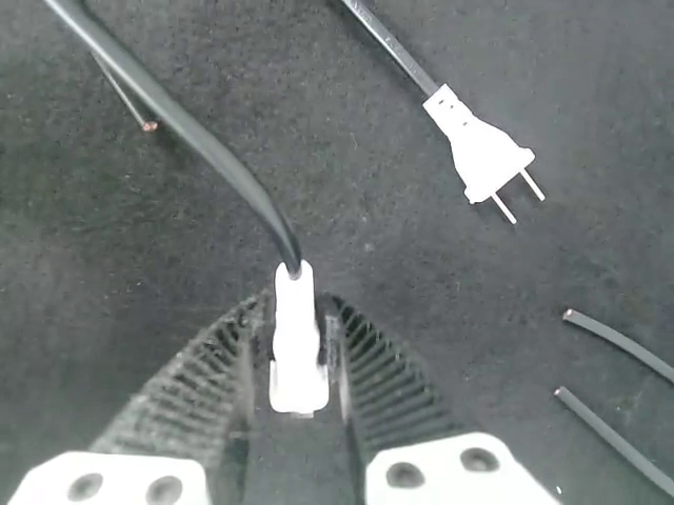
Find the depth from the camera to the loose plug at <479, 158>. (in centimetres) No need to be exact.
16
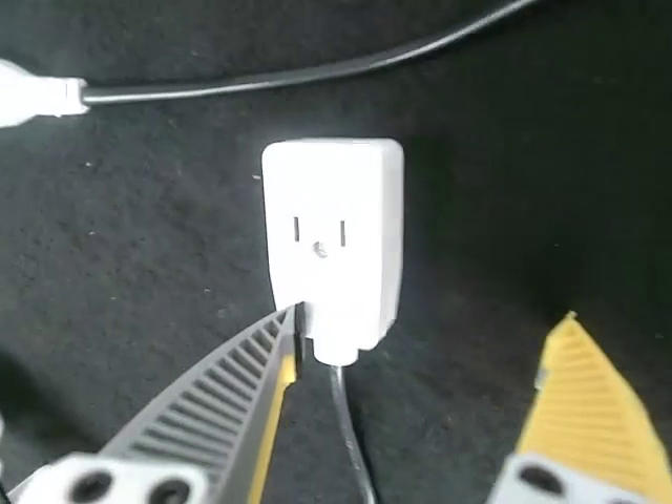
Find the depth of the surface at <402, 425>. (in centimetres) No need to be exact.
14
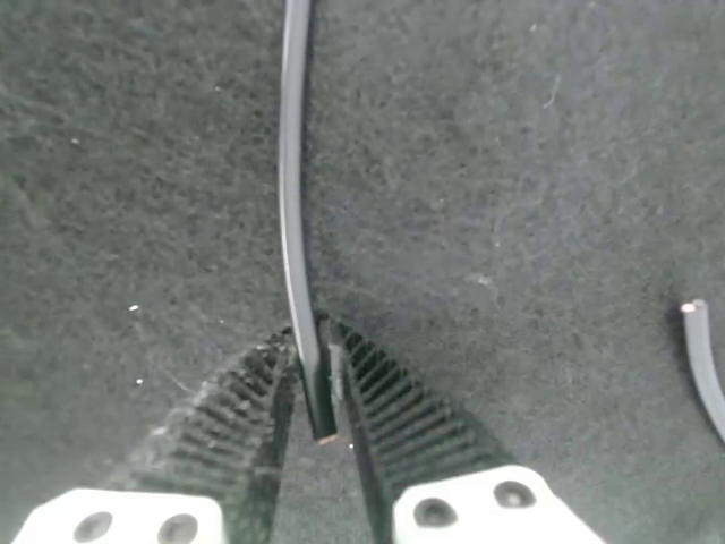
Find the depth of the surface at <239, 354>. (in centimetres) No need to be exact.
12
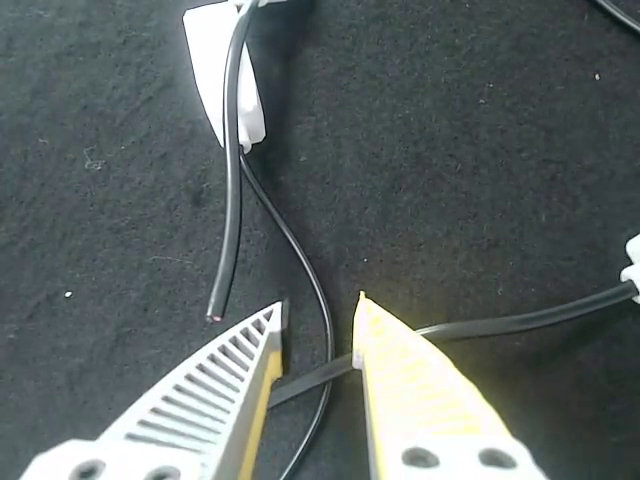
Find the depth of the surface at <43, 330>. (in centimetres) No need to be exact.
16
